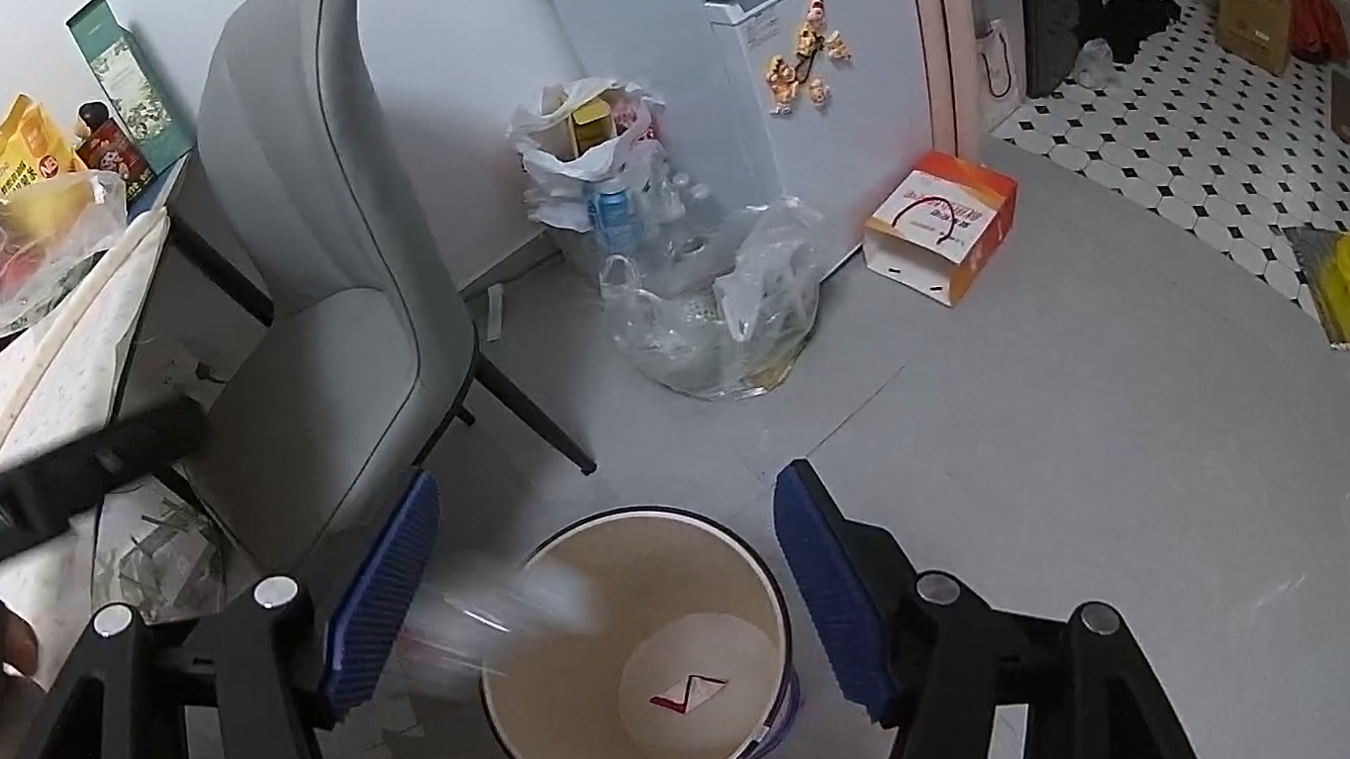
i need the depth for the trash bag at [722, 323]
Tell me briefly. 34.9 in from the camera.
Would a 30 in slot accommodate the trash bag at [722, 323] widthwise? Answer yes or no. yes
